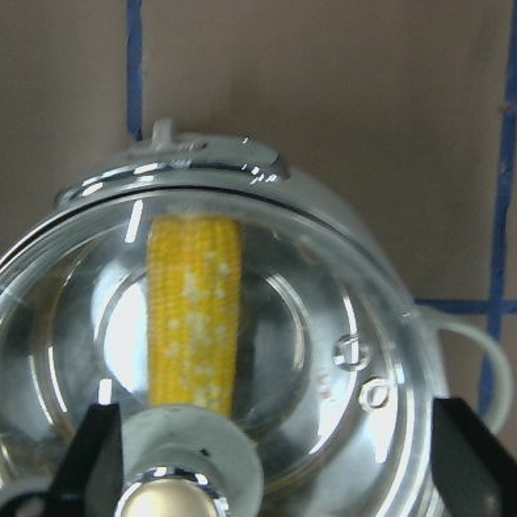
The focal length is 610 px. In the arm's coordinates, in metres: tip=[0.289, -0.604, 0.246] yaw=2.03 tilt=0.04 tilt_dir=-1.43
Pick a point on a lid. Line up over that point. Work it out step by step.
Lid: pixel (223, 301)
Spot straight below the gripper: (263, 265)
Gap right in the picture ~ -0.022 m
Gap up in the picture ~ -0.010 m
Picture right, in the arm's axes = (cos(yaw), sin(yaw)) = (cos(2.03), sin(2.03)) = (-0.443, 0.896)
Picture up, in the arm's axes = (-sin(yaw), cos(yaw)) = (-0.896, -0.443)
Move = gap right * picture right + gap up * picture up = -0.022 * (-0.443, 0.896) + (-0.010) * (-0.896, -0.443) = (0.019, -0.015) m
Target = tip + move = (0.289, -0.604) + (0.019, -0.015) = (0.308, -0.619) m
Distance to move = sqrt(0.019**2 + (-0.015)**2) = 0.024 m
Already lined up (within 0.02 m)? 0.024 >= 0.02, so no
